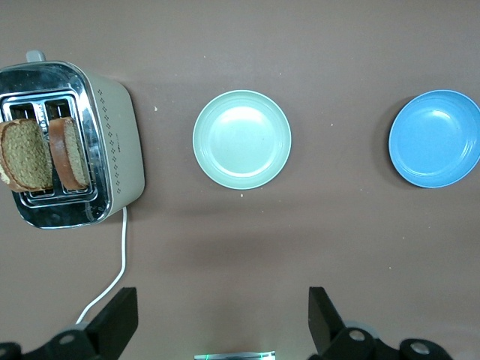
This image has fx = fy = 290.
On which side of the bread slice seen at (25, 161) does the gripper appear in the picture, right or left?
Right.
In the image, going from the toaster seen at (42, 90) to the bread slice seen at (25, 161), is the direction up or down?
Down.
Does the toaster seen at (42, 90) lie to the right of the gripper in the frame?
Nope.
